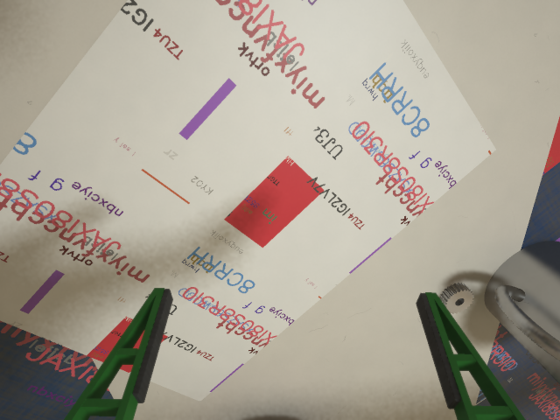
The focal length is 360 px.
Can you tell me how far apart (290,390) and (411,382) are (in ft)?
0.401

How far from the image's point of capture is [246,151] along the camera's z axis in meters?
0.207

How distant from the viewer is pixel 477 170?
0.244m

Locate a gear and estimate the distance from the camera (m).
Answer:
[457,297], 0.290 m

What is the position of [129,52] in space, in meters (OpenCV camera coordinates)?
(-0.071, -0.075, 0.172)

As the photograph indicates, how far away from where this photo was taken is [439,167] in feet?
0.778

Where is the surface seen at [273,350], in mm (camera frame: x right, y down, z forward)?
(-5, 113, 291)

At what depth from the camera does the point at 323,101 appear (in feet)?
0.659

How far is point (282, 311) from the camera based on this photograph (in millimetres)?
272

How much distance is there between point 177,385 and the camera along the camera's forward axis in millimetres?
288

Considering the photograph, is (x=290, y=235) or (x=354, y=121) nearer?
(x=354, y=121)

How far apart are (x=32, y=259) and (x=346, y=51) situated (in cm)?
21.4

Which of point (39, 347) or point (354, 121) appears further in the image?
point (39, 347)

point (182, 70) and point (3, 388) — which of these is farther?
point (3, 388)

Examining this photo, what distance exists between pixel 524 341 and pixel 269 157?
240 millimetres

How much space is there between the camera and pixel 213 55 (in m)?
0.180

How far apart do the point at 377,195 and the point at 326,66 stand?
0.090 metres

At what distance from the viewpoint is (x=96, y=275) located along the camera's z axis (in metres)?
0.226
